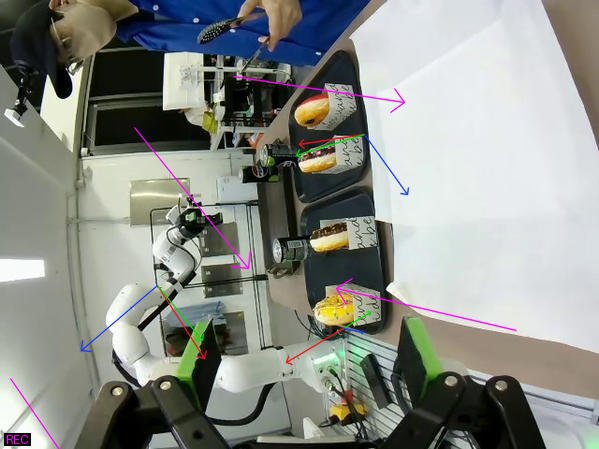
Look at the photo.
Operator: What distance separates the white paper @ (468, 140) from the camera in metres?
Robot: Judging by eye, the white paper @ (468, 140) is 0.36 m from the camera.
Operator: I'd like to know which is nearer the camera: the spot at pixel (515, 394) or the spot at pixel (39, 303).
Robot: Between the spot at pixel (515, 394) and the spot at pixel (39, 303), the lens is nearest to the spot at pixel (515, 394).
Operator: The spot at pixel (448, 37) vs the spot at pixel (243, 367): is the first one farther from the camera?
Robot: No
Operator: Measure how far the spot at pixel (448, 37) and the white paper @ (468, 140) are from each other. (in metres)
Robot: The Euclidean distance from the spot at pixel (448, 37) to the white paper @ (468, 140) measures 0.14 m.
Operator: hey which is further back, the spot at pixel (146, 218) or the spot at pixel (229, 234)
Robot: Of the spot at pixel (146, 218) and the spot at pixel (229, 234), the one with the larger depth is the spot at pixel (229, 234).
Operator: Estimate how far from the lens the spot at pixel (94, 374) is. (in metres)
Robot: In this image, the depth of the spot at pixel (94, 374) is roughly 3.54 m.
